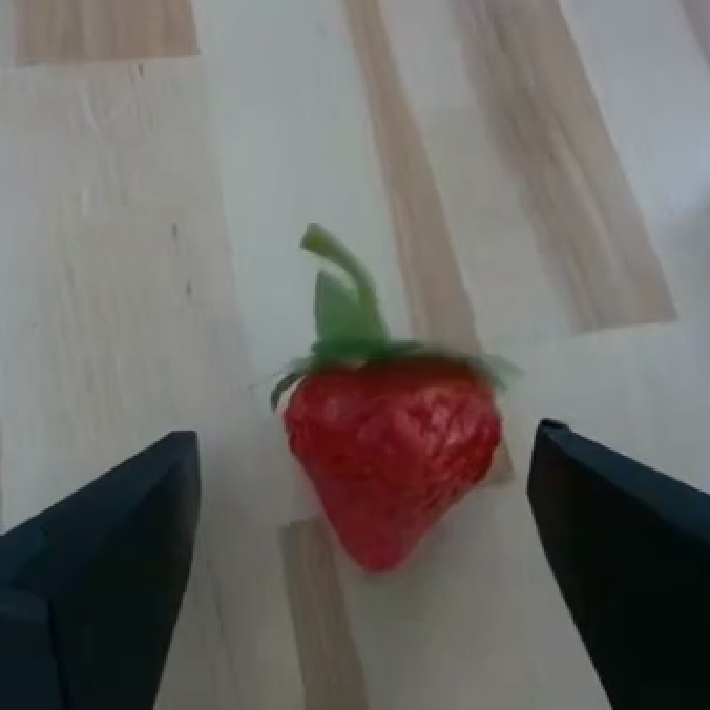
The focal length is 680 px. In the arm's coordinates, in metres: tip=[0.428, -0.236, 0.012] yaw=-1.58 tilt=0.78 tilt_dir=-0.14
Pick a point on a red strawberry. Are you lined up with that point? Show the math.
Red strawberry: pixel (393, 448)
Spot straight below the gripper: (359, 458)
Offset right in the image: about 0.002 m
Offset up in the image: about -0.002 m
Image right, in the arm's axes = (cos(yaw), sin(yaw)) = (cos(-1.58), sin(-1.58)) = (-0.009, -1.000)
Image up, in the arm's axes = (-sin(yaw), cos(yaw)) = (1.000, -0.009)
Move = offset right * image right + offset up * image up = 0.002 * (-0.009, -1.000) + (-0.002) * (1.000, -0.009) = (-0.002, -0.002) m
Target = tip + move = (0.428, -0.236) + (-0.002, -0.002) = (0.426, -0.238) m
Distance to move = sqrt((-0.002)^2 + (-0.002)^2) = 0.003 m
Lined up (within 0.02 m)? 0.003 < 0.02, so yes
